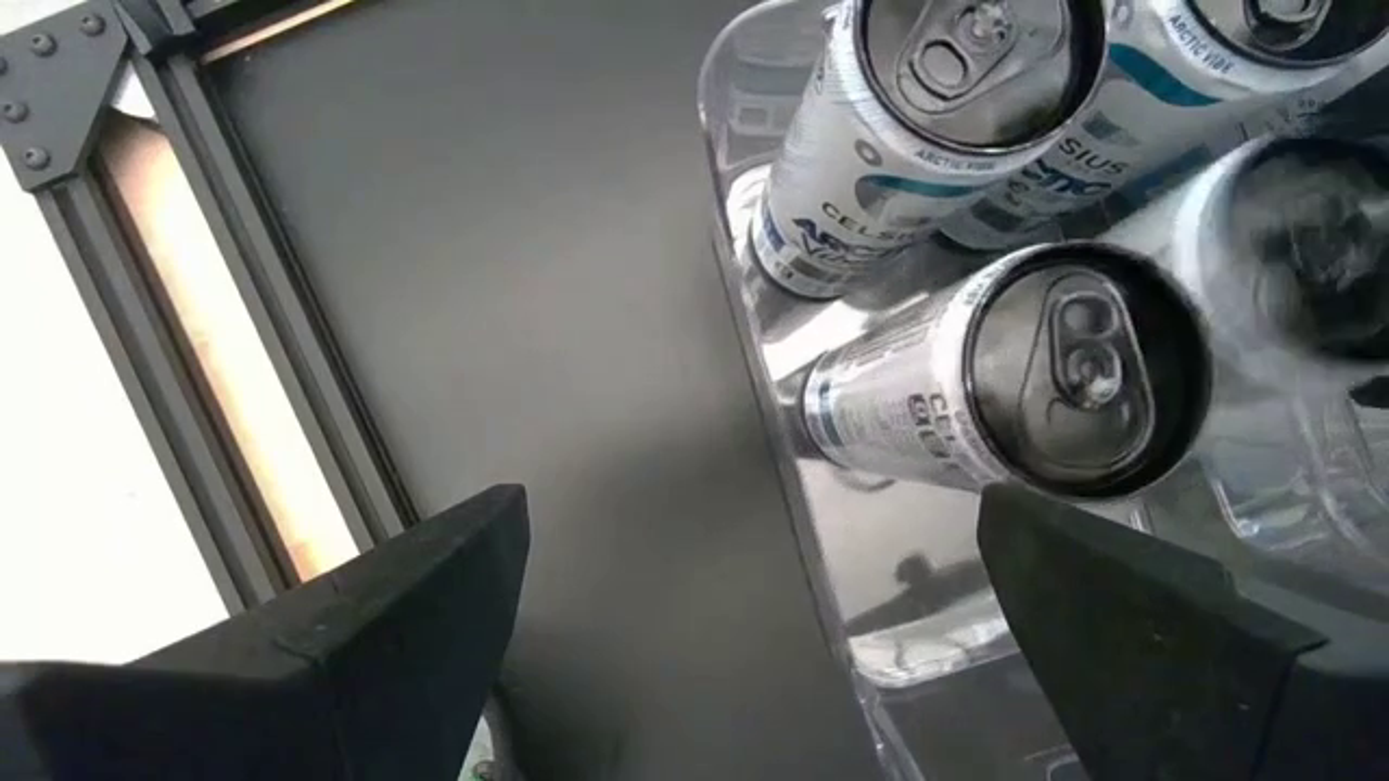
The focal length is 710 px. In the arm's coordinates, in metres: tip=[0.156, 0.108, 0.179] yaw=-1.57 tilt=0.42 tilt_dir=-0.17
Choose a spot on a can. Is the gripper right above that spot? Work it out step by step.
Can: at (1029, 380)
Going straight down, the gripper lands at: (692, 473)
Gap right in the image ≈ 0.060 m
Gap up in the image ≈ 0.025 m
Image right, in the arm's axes = (cos(yaw), sin(yaw)) = (cos(-1.57), sin(-1.57)) = (0.001, -1.000)
Image up, in the arm's axes = (-sin(yaw), cos(yaw)) = (1.000, 0.001)
Move = gap right · image right + gap up · image up = 0.060 · (0.001, -1.000) + 0.025 · (1.000, 0.001) = (0.025, -0.060) m
Target = tip + move = (0.156, 0.108) + (0.025, -0.060) = (0.181, 0.048) m
Length of the move = √(0.025² + (-0.060)²) = 0.065 m
Lined up (within 0.02 m)? 0.065 ≥ 0.02, so no
